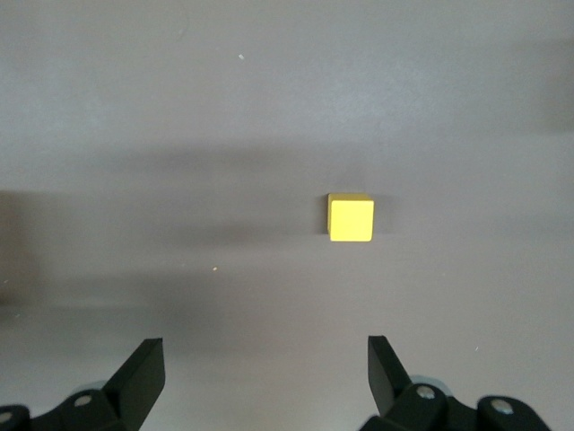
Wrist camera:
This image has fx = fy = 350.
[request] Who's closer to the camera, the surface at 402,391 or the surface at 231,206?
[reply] the surface at 402,391
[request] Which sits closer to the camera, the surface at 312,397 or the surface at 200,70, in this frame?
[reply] the surface at 200,70
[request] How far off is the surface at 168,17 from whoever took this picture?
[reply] 407 millimetres
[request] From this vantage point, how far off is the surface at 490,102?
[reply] 417 millimetres
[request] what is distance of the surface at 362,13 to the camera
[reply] 399 millimetres
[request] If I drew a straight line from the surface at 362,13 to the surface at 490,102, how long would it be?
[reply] 187 millimetres
